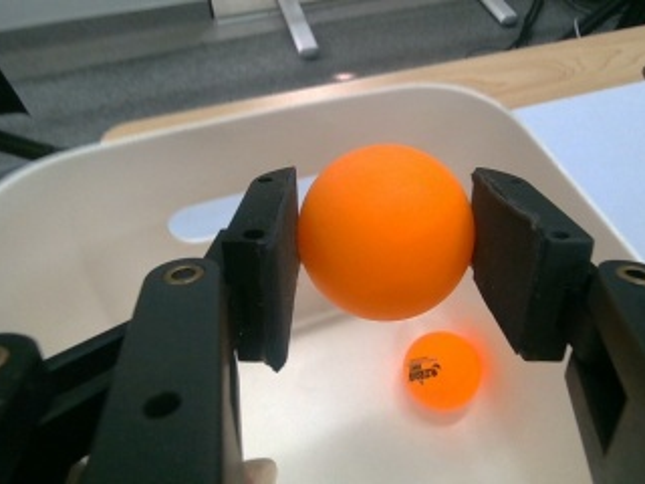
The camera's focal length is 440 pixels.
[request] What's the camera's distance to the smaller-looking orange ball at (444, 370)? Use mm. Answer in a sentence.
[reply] Its depth is about 220 mm.
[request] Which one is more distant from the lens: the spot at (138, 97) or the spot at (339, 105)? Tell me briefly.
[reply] Looks like the spot at (138, 97).
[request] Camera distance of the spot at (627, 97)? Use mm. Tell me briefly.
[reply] Depth: 378 mm.
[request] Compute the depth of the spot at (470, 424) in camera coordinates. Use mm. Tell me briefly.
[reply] Looks like 229 mm.
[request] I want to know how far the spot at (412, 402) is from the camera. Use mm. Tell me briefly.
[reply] Approximately 238 mm.
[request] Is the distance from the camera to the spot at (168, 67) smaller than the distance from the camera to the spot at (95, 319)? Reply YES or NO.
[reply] NO.
